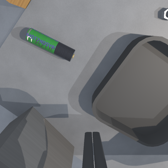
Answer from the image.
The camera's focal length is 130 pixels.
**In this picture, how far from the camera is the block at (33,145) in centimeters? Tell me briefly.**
That's 14.1 cm.

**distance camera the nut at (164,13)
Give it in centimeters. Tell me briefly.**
Roughly 12.4 cm.

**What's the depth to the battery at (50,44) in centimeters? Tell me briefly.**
Its depth is about 13.1 cm.

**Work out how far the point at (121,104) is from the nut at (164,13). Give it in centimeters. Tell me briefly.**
Approximately 10.8 cm.

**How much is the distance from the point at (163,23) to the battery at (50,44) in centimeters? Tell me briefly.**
roughly 11.9 cm

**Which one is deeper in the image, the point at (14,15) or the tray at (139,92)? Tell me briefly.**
The farther one is the tray at (139,92).

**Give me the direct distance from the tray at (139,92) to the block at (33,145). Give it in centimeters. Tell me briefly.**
About 13.7 cm, straight-line.

